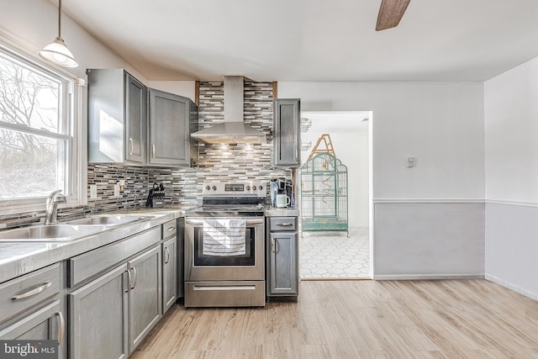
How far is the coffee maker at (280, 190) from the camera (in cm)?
306.6
